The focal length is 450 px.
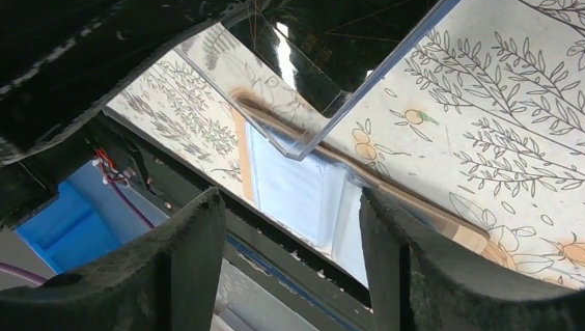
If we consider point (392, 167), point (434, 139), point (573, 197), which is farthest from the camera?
point (392, 167)

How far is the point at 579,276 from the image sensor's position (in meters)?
0.20

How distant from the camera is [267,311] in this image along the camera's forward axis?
0.55 m

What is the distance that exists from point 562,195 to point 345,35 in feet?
0.37

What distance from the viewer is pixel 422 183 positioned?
0.723 ft

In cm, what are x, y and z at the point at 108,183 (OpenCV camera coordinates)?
(-24.3, 2.3, 59.4)

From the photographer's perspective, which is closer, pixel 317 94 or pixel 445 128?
pixel 317 94

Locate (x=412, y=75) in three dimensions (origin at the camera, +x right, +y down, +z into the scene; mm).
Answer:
(48, -37, 179)

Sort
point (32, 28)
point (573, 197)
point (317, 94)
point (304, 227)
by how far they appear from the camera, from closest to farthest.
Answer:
point (32, 28) < point (317, 94) < point (573, 197) < point (304, 227)

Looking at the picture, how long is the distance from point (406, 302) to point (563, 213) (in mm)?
124

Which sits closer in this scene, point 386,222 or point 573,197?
point 386,222

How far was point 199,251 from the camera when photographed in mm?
109

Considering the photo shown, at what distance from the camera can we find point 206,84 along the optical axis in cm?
28.5

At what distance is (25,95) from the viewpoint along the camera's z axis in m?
0.11

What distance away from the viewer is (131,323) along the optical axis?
0.219 ft

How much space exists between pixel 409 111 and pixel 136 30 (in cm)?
12.0

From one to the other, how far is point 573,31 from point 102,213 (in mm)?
785

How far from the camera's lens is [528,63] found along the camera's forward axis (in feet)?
0.48

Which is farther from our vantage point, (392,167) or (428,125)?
(392,167)

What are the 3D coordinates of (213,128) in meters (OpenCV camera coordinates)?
(-0.057, -0.027, 0.320)

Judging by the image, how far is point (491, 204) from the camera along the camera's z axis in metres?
0.20

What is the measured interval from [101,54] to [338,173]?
0.503 ft

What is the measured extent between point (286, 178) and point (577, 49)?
0.592ft
